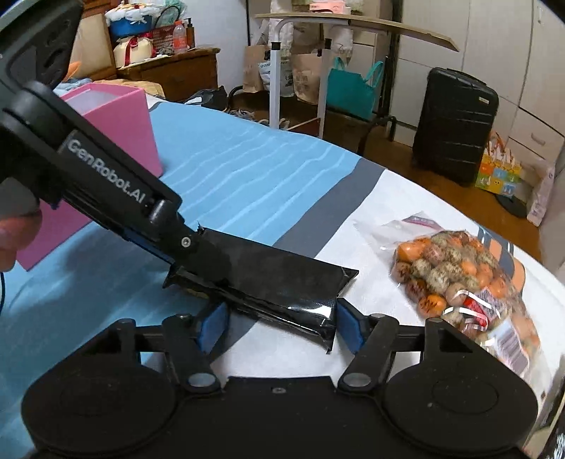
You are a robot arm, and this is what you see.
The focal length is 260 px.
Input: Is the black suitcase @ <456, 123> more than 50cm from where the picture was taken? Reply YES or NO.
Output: YES
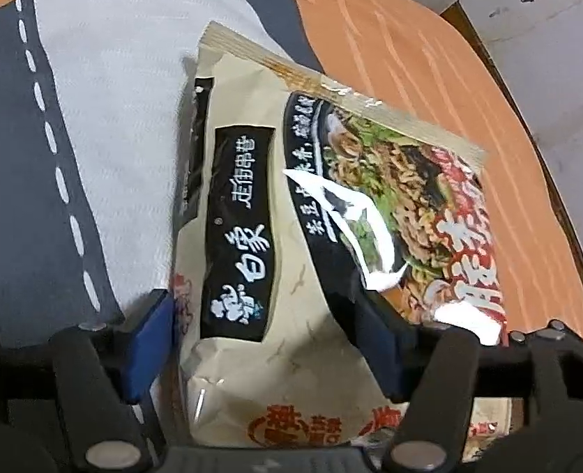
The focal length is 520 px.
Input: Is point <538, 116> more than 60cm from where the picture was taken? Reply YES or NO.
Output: YES
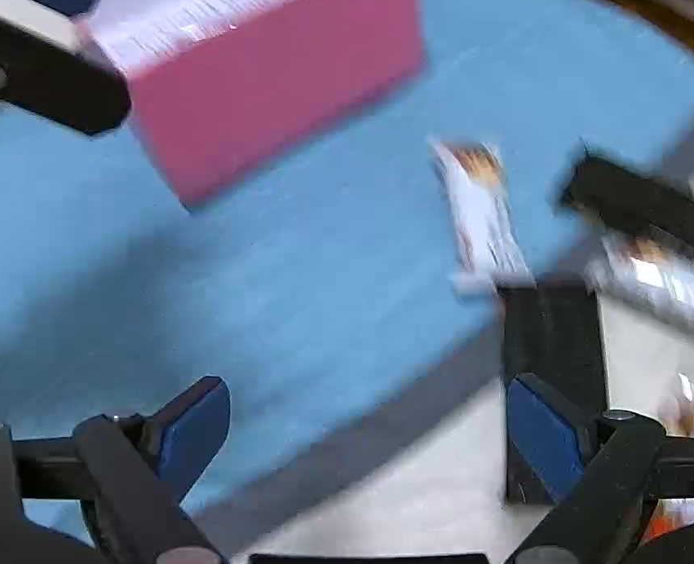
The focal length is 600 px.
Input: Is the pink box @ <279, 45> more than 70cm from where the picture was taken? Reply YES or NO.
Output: NO
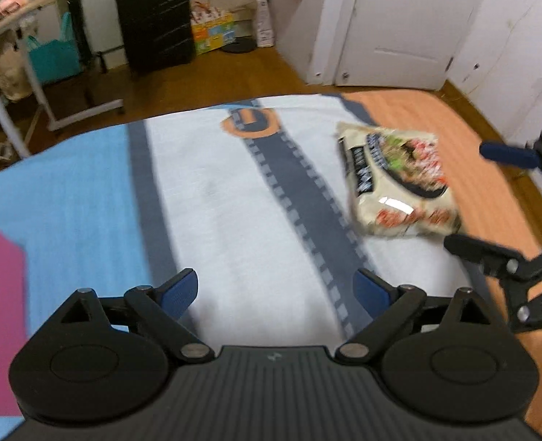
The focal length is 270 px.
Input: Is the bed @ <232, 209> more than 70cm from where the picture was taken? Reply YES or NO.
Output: NO
